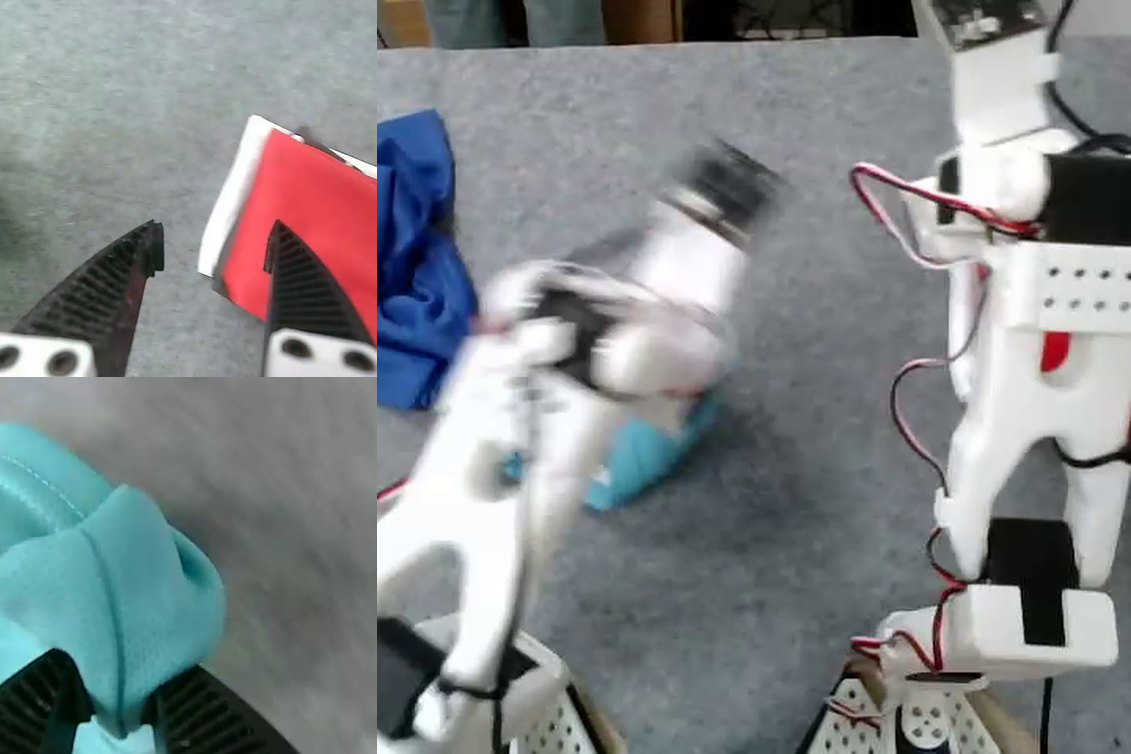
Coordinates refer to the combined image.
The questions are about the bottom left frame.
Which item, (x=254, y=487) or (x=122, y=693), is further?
(x=254, y=487)

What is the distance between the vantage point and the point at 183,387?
251 mm

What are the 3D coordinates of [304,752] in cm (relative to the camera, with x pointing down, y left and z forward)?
(8.2, -5.0, 26.1)

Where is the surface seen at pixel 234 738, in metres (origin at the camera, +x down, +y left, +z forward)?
(0.029, -0.007, 0.097)

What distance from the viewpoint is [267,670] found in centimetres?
25.8

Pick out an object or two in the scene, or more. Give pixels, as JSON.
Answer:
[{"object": "teal shirt", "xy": [87, 571]}]

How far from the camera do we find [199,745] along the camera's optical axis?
3.77 inches

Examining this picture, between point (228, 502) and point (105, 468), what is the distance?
0.057 meters

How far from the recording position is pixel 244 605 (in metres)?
0.256

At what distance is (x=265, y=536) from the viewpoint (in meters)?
0.255

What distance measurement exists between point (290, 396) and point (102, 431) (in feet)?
0.272

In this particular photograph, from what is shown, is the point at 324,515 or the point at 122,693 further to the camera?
the point at 324,515

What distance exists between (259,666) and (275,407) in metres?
0.113

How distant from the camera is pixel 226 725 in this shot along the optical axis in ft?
0.328

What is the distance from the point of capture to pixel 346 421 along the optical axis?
0.831 ft

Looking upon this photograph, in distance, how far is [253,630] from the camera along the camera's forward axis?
257 mm
